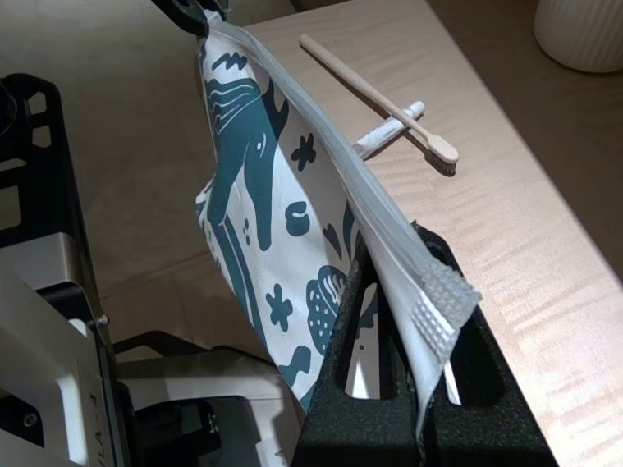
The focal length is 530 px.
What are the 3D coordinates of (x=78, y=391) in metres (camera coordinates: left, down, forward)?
(0.159, 0.109, 0.372)

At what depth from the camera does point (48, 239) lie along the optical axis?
0.47m

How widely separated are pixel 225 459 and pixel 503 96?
2.022 ft

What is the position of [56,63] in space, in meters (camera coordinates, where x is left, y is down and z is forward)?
(0.740, -0.493, 1.627)

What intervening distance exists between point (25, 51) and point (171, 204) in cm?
80.2

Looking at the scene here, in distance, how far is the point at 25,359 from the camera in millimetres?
329

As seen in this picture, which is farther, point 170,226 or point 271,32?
point 170,226

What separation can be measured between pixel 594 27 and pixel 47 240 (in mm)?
465

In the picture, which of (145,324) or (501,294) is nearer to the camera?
(501,294)

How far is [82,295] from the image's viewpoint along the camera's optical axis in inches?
17.79

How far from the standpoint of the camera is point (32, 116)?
563mm

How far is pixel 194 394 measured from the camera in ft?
2.64

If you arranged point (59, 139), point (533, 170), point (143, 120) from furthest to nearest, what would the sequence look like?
point (143, 120)
point (59, 139)
point (533, 170)

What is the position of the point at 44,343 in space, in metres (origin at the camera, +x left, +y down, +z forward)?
(0.167, 0.069, 0.344)

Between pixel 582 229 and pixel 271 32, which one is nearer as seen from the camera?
pixel 582 229

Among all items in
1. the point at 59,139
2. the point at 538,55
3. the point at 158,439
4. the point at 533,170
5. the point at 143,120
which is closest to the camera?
the point at 533,170

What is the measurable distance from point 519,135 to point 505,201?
2.39 inches

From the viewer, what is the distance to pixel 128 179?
1354 mm

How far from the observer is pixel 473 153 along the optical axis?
0.37 metres

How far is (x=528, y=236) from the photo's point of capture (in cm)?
33.0

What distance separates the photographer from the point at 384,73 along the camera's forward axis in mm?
418

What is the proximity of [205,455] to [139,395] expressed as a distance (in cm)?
13.8

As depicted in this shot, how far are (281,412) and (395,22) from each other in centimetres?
56.3
